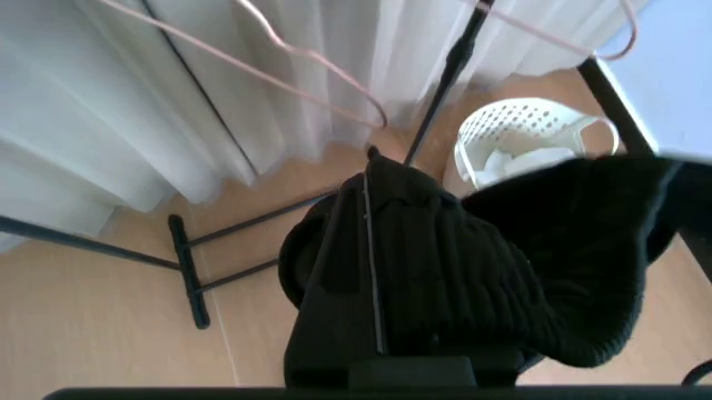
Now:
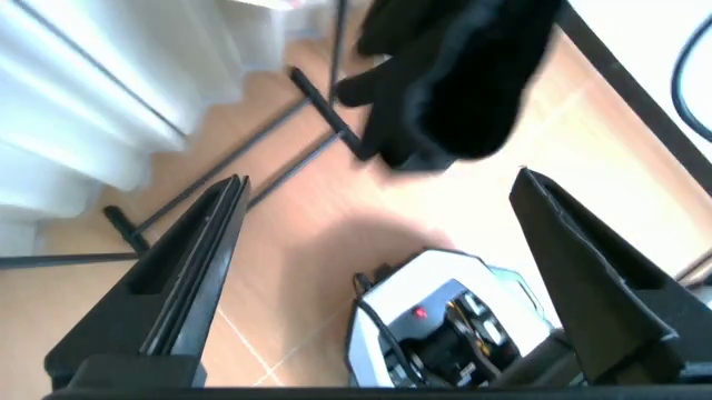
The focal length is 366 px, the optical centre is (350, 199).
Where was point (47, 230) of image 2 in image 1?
[119, 218]
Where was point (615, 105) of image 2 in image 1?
[692, 281]
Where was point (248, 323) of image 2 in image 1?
[246, 368]
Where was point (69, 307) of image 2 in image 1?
[105, 290]
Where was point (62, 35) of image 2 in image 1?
[198, 80]
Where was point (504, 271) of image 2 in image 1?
out of view
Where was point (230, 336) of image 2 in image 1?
[226, 374]
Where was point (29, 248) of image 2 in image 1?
[98, 229]
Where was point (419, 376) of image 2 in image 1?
out of view
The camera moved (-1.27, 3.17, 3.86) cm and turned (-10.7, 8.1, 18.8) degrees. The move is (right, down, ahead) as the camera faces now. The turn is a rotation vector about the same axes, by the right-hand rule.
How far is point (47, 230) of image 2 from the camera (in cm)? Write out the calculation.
Same point in image 1: (119, 218)
Lens distortion: small
With the camera's turn undone = (119, 218) rotated by (10.7, -8.1, -18.8) degrees = (53, 239)
Disparity in y = 239 − 230 = 9 px, too small to triangulate
Depth ≈ 115.3 cm
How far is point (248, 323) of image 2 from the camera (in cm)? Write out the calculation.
Same point in image 1: (246, 368)
Lens distortion: small
With the camera's turn undone = (246, 368) rotated by (10.7, -8.1, -18.8) degrees = (247, 328)
Disparity in y = 328 − 323 = 5 px, too small to triangulate
Depth ≈ 116.3 cm
